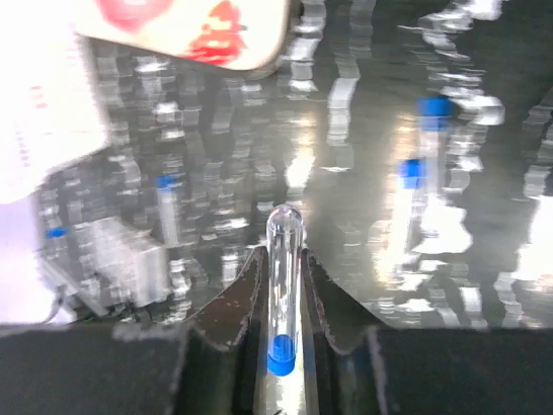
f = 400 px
farthest of the spot at <332, 48> and the spot at <6, 140>:
The spot at <6, 140>.
the spot at <180, 287> depth estimate:
50.2 cm.
the spot at <496, 314> camera depth:
24.0 cm.
front-most of the spot at <250, 293>, the spot at <112, 18>:
The spot at <250, 293>.
estimated depth of the spot at <416, 54>:
23.5 cm.
